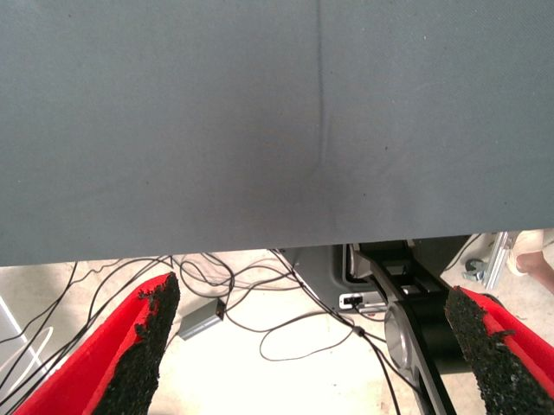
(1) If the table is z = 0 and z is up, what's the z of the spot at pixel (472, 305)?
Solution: Its height is 163 mm.
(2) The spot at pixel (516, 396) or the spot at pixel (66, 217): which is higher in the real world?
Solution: The spot at pixel (516, 396) is higher.
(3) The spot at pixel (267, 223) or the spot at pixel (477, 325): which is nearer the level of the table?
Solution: The spot at pixel (267, 223) is lower.
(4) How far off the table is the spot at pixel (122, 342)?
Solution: Its height is 175 mm.
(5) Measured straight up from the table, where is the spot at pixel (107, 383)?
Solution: It's 185 mm up.
